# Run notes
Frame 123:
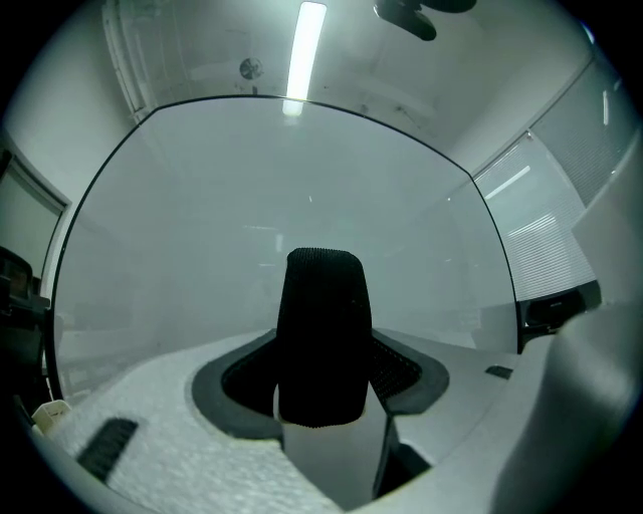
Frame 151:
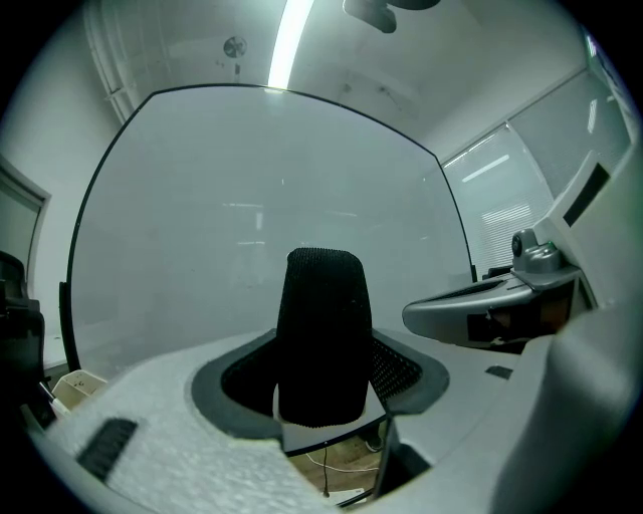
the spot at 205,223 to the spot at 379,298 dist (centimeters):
32.2
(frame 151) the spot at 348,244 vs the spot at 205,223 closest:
spot at 205,223
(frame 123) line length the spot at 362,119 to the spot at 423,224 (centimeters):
32.3
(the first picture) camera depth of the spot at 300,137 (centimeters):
22.5
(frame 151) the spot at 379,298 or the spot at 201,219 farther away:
spot at 379,298
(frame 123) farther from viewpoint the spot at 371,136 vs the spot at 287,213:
spot at 371,136
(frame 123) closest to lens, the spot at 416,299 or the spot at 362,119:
spot at 416,299
